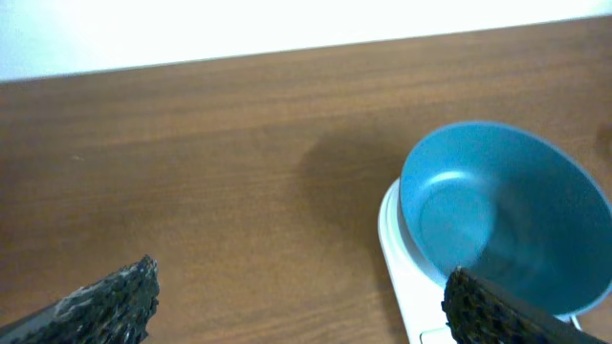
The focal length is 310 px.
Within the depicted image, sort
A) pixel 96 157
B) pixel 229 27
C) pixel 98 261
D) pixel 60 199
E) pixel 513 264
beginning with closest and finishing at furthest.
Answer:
1. pixel 513 264
2. pixel 98 261
3. pixel 60 199
4. pixel 96 157
5. pixel 229 27

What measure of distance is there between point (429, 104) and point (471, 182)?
0.528 feet

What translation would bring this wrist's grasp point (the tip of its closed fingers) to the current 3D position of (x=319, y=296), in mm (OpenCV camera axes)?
(14, 90, 214)

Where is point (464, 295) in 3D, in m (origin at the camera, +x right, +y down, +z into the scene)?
(0.045, 0.035, 0.089)

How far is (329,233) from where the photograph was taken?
1.126 ft

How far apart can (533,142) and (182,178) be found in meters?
0.375

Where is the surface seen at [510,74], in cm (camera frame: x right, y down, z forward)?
(31.3, -15.2, 47.4)

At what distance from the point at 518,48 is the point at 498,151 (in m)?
0.320

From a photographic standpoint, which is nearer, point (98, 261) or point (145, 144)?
point (98, 261)

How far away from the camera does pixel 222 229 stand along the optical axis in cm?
34.6

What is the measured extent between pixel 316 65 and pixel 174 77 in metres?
0.218

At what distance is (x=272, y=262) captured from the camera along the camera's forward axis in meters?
0.327

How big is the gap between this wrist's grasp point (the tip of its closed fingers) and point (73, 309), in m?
0.057

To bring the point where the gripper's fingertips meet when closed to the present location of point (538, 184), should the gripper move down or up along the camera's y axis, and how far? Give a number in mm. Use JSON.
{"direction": "up", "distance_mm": 22}

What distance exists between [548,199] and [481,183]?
2.25 inches

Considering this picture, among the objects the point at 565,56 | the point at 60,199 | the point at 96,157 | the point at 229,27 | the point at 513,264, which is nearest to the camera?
the point at 513,264

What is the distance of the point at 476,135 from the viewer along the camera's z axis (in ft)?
0.966

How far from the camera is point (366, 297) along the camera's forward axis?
308 millimetres

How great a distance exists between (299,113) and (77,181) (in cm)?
29.2

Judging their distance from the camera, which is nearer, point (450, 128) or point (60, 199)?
point (450, 128)

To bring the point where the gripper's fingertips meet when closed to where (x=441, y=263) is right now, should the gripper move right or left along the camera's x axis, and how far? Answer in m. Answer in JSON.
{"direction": "right", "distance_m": 0.124}

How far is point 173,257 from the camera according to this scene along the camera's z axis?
330mm

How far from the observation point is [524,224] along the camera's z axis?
0.300 m

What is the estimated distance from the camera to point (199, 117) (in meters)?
0.430

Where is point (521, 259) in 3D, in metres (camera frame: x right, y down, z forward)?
(0.199, 0.080, 0.285)

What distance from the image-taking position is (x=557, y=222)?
0.279 m
